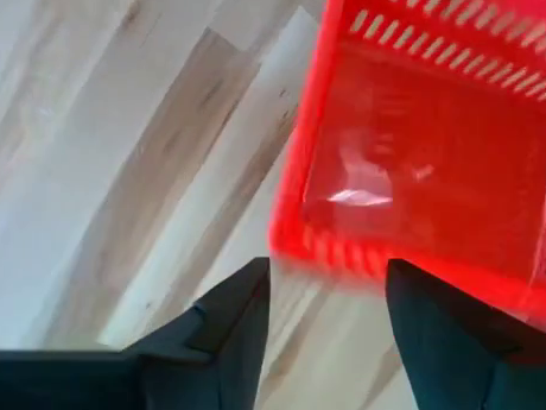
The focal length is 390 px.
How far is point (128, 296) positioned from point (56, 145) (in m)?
0.12

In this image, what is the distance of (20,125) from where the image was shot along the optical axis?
25.2cm

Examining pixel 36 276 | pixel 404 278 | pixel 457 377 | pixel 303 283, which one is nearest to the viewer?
pixel 457 377

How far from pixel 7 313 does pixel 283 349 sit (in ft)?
0.67

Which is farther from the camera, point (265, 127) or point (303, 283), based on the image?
point (303, 283)

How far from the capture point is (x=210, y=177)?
0.28 meters

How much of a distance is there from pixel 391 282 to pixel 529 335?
0.131 feet

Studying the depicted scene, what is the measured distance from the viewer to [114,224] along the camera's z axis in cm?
27.6

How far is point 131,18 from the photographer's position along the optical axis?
0.837 feet

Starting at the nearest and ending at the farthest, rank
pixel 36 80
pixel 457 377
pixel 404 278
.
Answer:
pixel 457 377
pixel 404 278
pixel 36 80

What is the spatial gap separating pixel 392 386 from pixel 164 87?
13.10 inches

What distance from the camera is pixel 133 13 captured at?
0.26 m

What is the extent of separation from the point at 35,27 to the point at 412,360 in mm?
278

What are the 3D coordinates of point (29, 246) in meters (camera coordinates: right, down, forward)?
(-0.162, 0.028, 0.267)

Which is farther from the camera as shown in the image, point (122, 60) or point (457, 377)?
point (122, 60)

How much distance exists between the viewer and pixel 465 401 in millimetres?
64

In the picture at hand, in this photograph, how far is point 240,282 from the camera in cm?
8.7

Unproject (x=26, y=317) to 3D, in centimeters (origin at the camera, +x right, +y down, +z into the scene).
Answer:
(-16.9, 7.8, 27.4)

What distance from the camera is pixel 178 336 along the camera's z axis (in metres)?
0.06

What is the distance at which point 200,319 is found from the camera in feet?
0.23

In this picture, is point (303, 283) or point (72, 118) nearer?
point (72, 118)

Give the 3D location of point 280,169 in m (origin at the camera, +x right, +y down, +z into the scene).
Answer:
(0.007, -0.027, 0.296)

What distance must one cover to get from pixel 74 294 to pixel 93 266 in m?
0.02
